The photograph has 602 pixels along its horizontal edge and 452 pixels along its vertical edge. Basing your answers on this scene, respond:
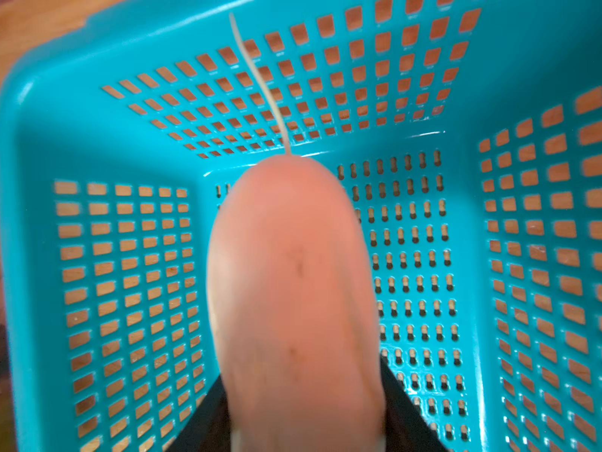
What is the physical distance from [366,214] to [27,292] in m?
0.184

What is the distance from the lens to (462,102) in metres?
0.134

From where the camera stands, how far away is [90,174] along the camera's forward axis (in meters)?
0.144

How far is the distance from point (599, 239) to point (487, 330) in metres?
0.087

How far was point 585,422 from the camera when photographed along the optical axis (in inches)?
3.99

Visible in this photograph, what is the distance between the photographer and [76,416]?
0.133 metres

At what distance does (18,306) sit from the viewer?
120mm

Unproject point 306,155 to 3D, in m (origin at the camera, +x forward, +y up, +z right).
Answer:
(0.184, 0.049, 0.004)

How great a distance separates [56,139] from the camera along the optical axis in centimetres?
13.0

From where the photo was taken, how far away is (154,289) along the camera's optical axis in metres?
0.194

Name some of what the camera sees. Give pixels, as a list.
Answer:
- white radish (292, 274)

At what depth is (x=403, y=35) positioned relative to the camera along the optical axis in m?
0.102

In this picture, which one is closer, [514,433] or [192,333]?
[514,433]

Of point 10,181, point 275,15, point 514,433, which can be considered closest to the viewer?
point 275,15

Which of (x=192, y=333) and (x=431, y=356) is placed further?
(x=192, y=333)

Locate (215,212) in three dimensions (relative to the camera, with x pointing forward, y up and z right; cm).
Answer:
(20.9, 1.1, -7.0)

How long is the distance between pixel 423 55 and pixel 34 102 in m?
0.179
